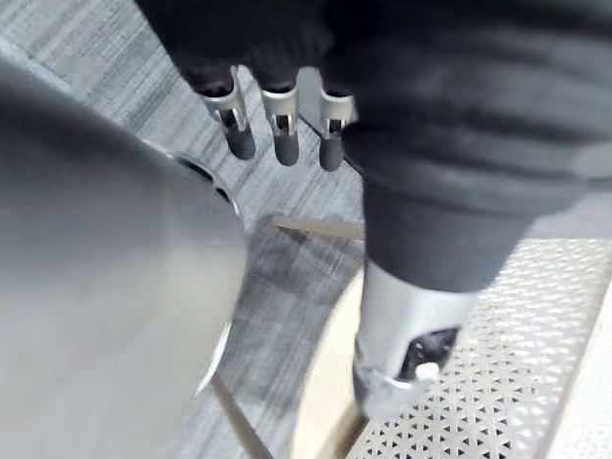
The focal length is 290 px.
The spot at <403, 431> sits 22.0 cm from the camera.
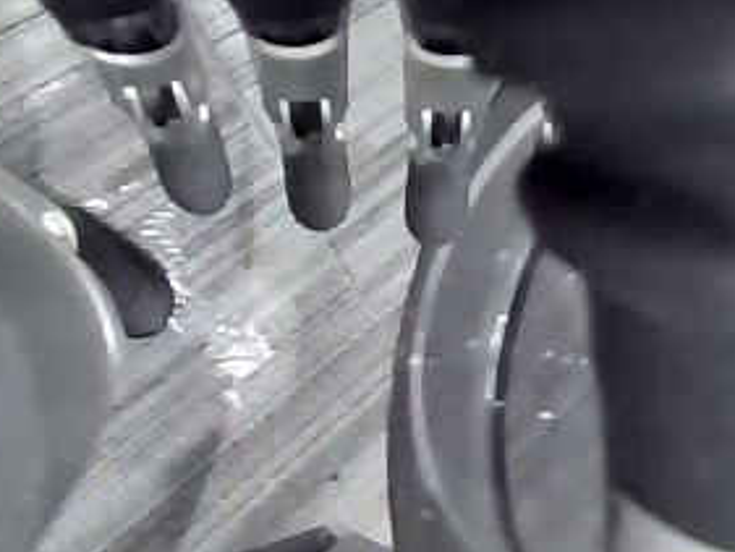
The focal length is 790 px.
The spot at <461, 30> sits 7.6 cm from the camera.
